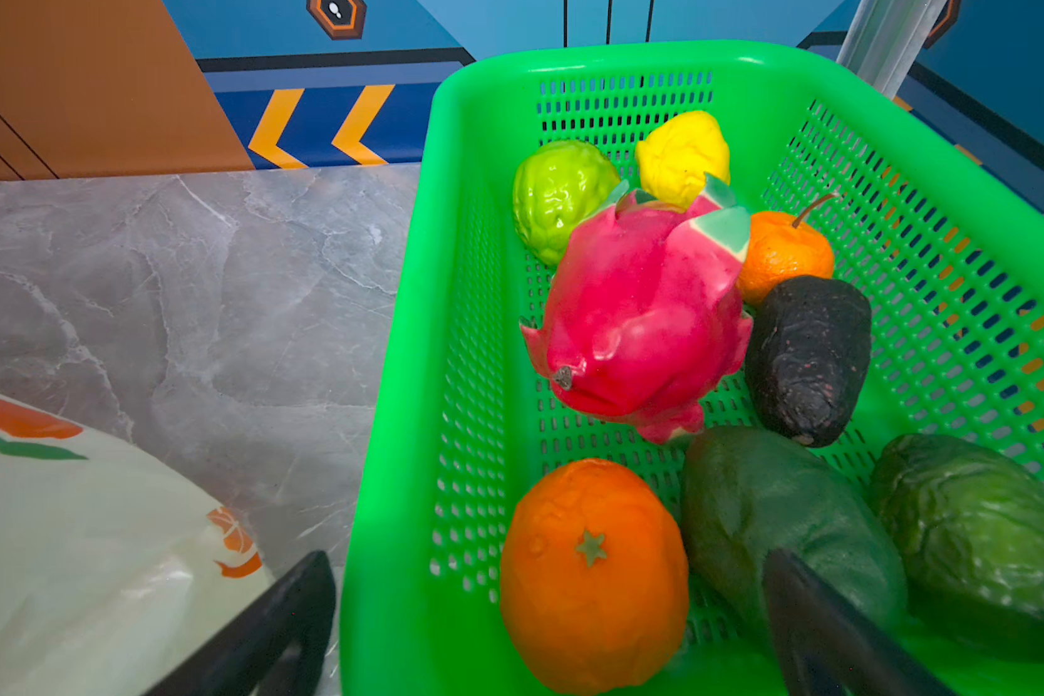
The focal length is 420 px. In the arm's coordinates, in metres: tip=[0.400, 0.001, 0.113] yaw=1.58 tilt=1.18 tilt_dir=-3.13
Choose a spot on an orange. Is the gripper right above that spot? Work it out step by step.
Orange: at (594, 563)
Going straight down, the gripper lands at: (552, 612)
Gap right in the picture ≈ 0.014 m
Gap up in the picture ≈ 0.012 m
Picture right, in the arm's axes = (cos(yaw), sin(yaw)) = (cos(1.58), sin(1.58)) = (-0.009, 1.000)
Picture up, in the arm's axes = (-sin(yaw), cos(yaw)) = (-1.000, -0.009)
Move = gap right × picture right + gap up × picture up = 0.014 × (-0.009, 1.000) + 0.012 × (-1.000, -0.009) = (-0.012, 0.014) m
Goal = tip + move = (0.400, 0.001) + (-0.012, 0.014) = (0.388, 0.015) m
Length of the move = √((-0.012)² + 0.014²) = 0.018 m
Lined up (within 0.02 m)? 0.018 < 0.02, so yes
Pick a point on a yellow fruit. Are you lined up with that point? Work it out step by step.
Yellow fruit: at (686, 150)
Going straight down, the gripper lands at: (552, 612)
Gap right in the picture ≈ 0.093 m
Gap up in the picture ≈ 0.247 m
Picture right, in the arm's axes = (cos(yaw), sin(yaw)) = (cos(1.58), sin(1.58)) = (-0.009, 1.000)
Picture up, in the arm's axes = (-sin(yaw), cos(yaw)) = (-1.000, -0.009)
Move = gap right × picture right + gap up × picture up = 0.093 × (-0.009, 1.000) + 0.247 × (-1.000, -0.009) = (-0.248, 0.091) m
Goal = tip + move = (0.400, 0.001) + (-0.248, 0.091) = (0.152, 0.092) m
Length of the move = √((-0.248)² + 0.091²) = 0.264 m
Lined up (within 0.02 m)? 0.264 ≥ 0.02, so no
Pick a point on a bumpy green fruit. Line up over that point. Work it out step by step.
Bumpy green fruit: at (568, 176)
Going straight down, the gripper lands at: (552, 612)
Gap right in the picture ≈ 0.013 m
Gap up in the picture ≈ 0.199 m
Picture right, in the arm's axes = (cos(yaw), sin(yaw)) = (cos(1.58), sin(1.58)) = (-0.009, 1.000)
Picture up, in the arm's axes = (-sin(yaw), cos(yaw)) = (-1.000, -0.009)
Move = gap right × picture right + gap up × picture up = 0.013 × (-0.009, 1.000) + 0.199 × (-1.000, -0.009) = (-0.199, 0.011) m
Goal = tip + move = (0.400, 0.001) + (-0.199, 0.011) = (0.201, 0.012) m
Length of the move = √((-0.199)² + 0.011²) = 0.199 m
Lined up before moving (within 0.02 m)? 0.199 ≥ 0.02, so no
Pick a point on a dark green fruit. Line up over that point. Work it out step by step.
Dark green fruit: at (999, 563)
Going straight down, the gripper lands at: (552, 612)
Gap right in the picture ≈ 0.143 m
Gap up in the picture ≈ 0.010 m
Picture right, in the arm's axes = (cos(yaw), sin(yaw)) = (cos(1.58), sin(1.58)) = (-0.009, 1.000)
Picture up, in the arm's axes = (-sin(yaw), cos(yaw)) = (-1.000, -0.009)
Move = gap right × picture right + gap up × picture up = 0.143 × (-0.009, 1.000) + 0.010 × (-1.000, -0.009) = (-0.011, 0.143) m
Goal = tip + move = (0.400, 0.001) + (-0.011, 0.143) = (0.389, 0.144) m
Length of the move = √((-0.011)² + 0.143²) = 0.143 m
Lined up before moving (within 0.02 m)? 0.143 ≥ 0.02, so no
